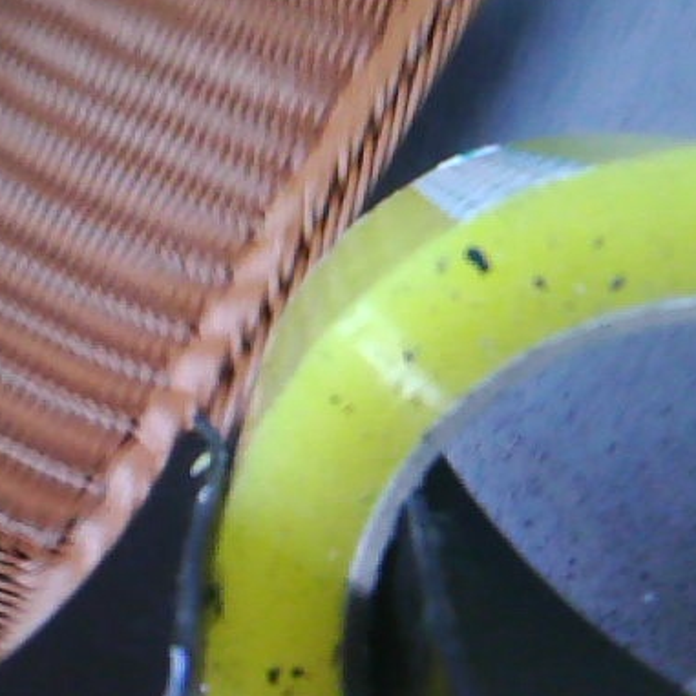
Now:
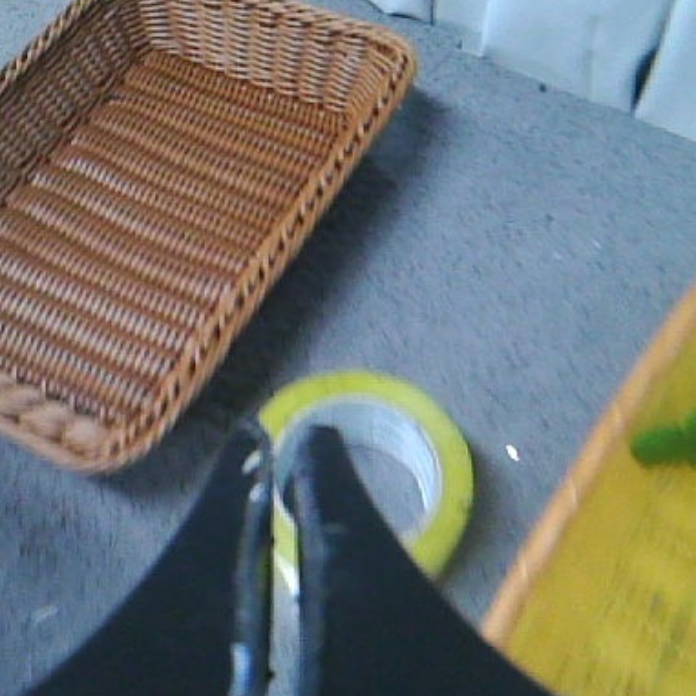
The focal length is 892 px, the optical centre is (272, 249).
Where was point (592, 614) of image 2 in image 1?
out of view
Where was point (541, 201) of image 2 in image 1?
out of view
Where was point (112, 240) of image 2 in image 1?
[29, 203]
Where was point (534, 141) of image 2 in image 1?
out of view
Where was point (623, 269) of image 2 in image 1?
out of view
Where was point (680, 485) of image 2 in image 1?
out of view
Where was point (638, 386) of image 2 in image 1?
out of view
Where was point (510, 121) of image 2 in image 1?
out of view
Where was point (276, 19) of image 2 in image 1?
out of view
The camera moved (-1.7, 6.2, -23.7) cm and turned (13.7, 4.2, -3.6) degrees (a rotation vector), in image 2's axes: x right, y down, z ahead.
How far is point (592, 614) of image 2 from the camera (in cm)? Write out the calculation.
Same point in image 1: out of view, so can't triangulate
Depth by eye ≈ 40.7 cm
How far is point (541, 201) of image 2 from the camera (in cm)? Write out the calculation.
Same point in image 1: out of view, so can't triangulate
Depth by eye ≈ 57.5 cm
